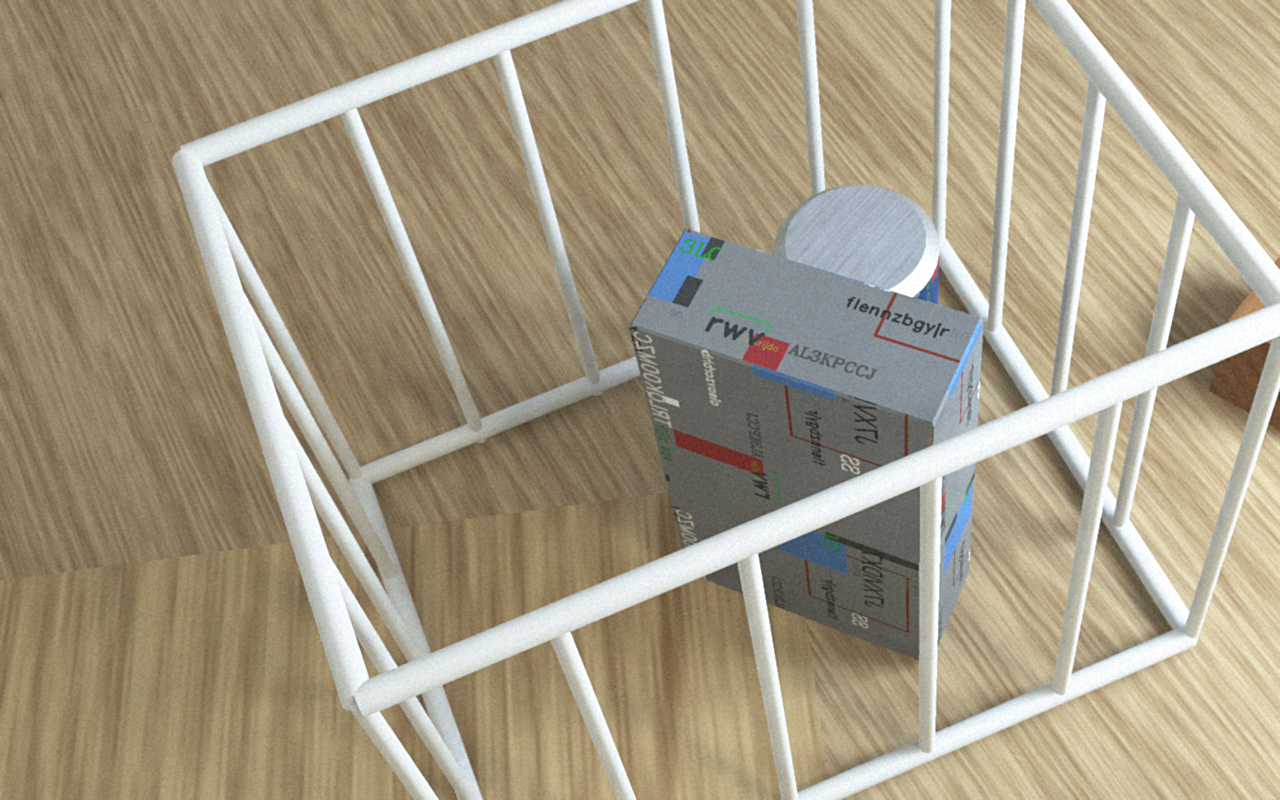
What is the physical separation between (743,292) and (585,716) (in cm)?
13.4

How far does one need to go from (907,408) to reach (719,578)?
17.2 centimetres

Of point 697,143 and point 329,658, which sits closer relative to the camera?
point 329,658

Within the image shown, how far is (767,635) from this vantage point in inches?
18.24

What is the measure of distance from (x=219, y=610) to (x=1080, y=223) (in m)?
0.35

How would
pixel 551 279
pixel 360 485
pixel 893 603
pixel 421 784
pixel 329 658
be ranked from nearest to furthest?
pixel 329 658, pixel 421 784, pixel 893 603, pixel 360 485, pixel 551 279

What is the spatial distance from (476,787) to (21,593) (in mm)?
211

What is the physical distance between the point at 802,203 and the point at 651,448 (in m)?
0.15

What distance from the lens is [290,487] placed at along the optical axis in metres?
0.44

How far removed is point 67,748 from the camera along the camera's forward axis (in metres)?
0.64

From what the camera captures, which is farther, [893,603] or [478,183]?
[478,183]

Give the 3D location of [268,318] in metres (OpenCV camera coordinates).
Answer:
(-0.126, -0.028, 0.583)

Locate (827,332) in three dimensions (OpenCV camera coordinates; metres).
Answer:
(0.054, -0.020, 0.496)

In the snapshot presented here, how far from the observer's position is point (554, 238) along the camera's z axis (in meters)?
0.61

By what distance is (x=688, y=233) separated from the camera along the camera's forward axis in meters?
0.52

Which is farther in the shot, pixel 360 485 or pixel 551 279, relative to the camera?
pixel 551 279

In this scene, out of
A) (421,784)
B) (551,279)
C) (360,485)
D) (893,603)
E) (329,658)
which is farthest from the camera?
(551,279)

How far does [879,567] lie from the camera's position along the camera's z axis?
0.56 m

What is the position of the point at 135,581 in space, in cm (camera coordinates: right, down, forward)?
(-19.8, 7.1, 67.3)

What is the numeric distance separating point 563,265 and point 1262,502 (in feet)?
0.89

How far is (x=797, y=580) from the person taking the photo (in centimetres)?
60.2

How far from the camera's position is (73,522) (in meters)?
0.69

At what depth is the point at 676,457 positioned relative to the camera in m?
0.56
